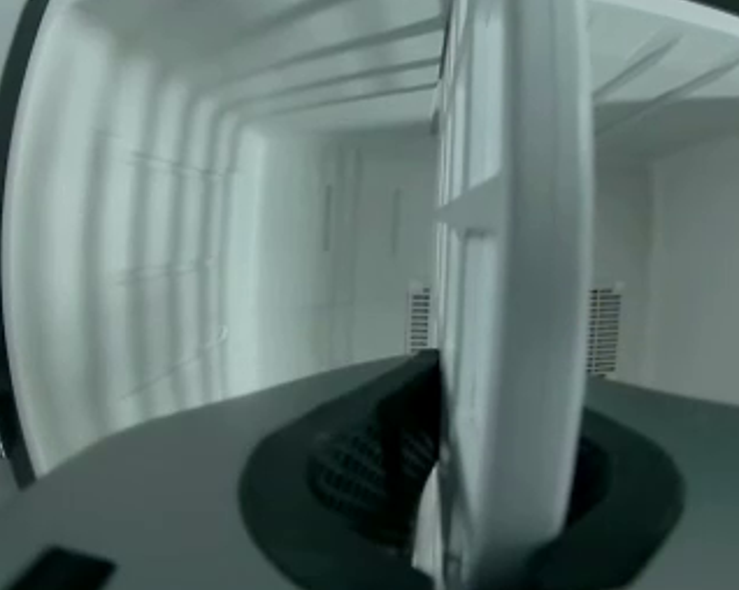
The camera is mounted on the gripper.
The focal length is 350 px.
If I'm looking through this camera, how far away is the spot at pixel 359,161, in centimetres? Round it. ~28 centimeters
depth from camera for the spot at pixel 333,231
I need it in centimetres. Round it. ~30 centimeters
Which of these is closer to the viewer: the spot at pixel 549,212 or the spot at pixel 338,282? the spot at pixel 549,212
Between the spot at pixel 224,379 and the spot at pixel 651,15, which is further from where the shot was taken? the spot at pixel 224,379
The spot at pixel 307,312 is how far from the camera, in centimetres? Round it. ~32 centimeters
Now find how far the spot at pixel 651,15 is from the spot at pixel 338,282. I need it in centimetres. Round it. ~28 centimeters
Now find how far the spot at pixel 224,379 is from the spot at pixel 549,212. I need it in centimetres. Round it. ~32 centimeters
